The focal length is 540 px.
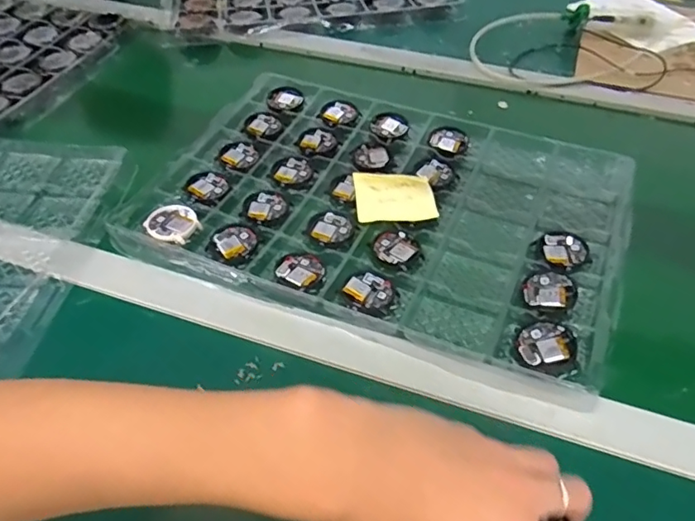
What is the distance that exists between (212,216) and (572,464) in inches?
17.17

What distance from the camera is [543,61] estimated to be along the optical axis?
0.737 m

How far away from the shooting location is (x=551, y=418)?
388mm

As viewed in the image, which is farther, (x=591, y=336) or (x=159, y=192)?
(x=159, y=192)

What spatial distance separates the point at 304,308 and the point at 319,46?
0.459 meters

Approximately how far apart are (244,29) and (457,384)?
1.993 ft

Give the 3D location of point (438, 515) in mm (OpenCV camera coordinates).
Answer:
(39, 110, 233)

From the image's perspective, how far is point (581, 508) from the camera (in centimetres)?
27.9

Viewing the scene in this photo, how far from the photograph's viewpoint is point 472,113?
25.95 inches

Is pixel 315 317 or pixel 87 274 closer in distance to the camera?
pixel 315 317

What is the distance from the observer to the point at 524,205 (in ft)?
1.780

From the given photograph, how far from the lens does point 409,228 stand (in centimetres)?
51.2

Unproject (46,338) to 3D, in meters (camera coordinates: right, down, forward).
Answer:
(-0.236, 0.061, 0.426)

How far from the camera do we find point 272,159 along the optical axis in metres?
0.591

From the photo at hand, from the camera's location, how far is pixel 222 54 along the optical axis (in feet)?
2.636

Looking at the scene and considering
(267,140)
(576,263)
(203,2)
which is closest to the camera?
(576,263)

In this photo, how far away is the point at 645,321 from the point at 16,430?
0.662m

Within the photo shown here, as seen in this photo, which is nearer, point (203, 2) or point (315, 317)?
point (315, 317)

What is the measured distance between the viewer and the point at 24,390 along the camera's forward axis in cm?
25.5

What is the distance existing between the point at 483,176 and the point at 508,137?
0.213ft

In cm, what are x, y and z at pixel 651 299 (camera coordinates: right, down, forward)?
(36.9, 4.8, 65.8)

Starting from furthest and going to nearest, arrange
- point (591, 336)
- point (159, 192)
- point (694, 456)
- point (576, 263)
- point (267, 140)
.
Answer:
point (267, 140) → point (159, 192) → point (576, 263) → point (591, 336) → point (694, 456)

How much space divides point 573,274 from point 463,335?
12.1 centimetres
